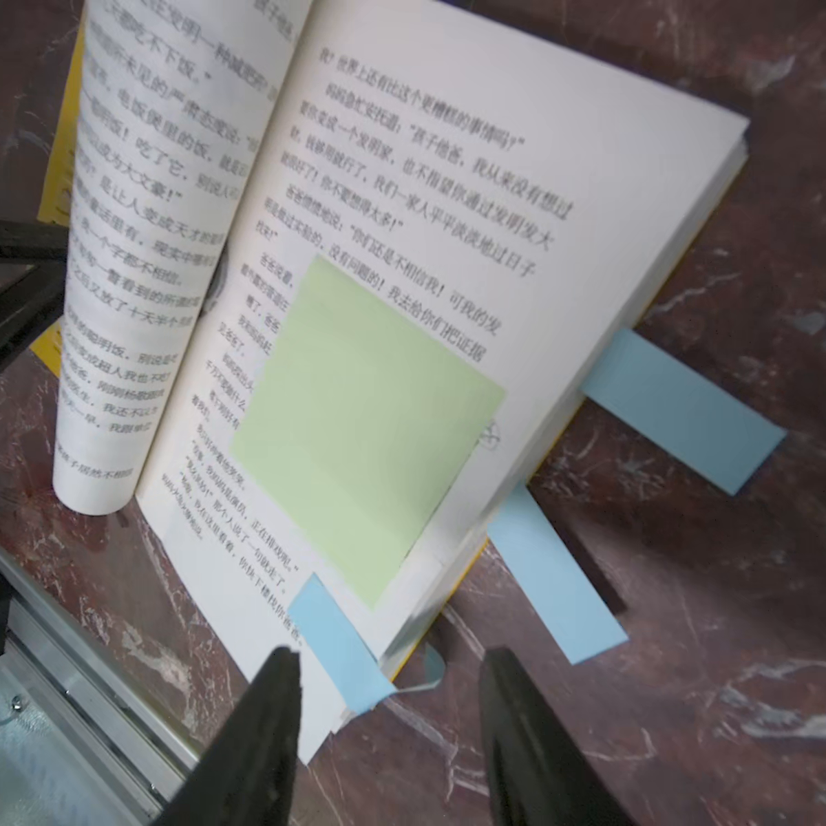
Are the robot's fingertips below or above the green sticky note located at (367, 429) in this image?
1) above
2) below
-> 2
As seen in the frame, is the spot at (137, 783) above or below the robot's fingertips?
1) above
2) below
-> 2
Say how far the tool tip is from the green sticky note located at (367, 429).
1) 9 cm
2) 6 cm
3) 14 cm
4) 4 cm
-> 2
